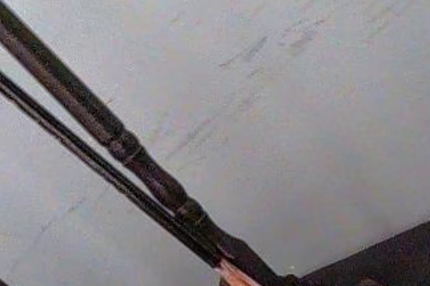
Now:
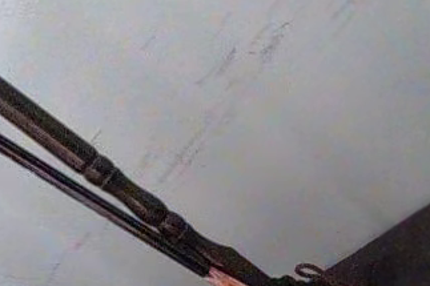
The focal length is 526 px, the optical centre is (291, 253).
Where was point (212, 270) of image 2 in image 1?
[223, 262]
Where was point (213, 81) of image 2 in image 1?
[238, 67]
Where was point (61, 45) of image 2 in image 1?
[88, 6]
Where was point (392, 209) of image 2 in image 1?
[394, 219]
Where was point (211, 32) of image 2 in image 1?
[243, 17]
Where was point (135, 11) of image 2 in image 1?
out of view
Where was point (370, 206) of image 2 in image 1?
[373, 213]
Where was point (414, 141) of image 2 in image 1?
[428, 156]
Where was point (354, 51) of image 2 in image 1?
[384, 59]
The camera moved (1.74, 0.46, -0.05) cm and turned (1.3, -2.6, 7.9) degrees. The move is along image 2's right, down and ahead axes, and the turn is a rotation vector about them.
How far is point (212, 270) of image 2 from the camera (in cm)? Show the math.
Match in image 1: (223, 262)
Lens distortion: small
Corrected for the turn = (223, 262) rotated by (-1.3, 2.6, -7.9) degrees = (250, 281)
Disparity in x = 250 − 212 = 38 px
Pixels from centre = 250 − 291 = -41 px
Depth = (focal length × move right − pixels from centre × move ahead) ÷ disparity = (526 × 1.74 − (-41) × (-0.05)) ÷ 38 = (915.24 − 2.05) ÷ 38 = 913.19 ÷ 38 = 24.0 cm
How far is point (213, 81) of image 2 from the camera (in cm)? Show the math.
Match in image 1: (238, 67)
Lens distortion: small
Corrected for the turn = (238, 67) rotated by (-1.3, 2.6, -7.9) degrees = (238, 88)
Disparity in x = 238 − 213 = 25 px
Pixels from centre = 238 − 291 = -53 px
Depth = (focal length × move right − pixels from centre × move ahead) ÷ disparity = (526 × 1.74 − (-53) × (-0.05)) ÷ 25 = (915.24 − 2.65) ÷ 25 = 912.59 ÷ 25 = 36.5 cm
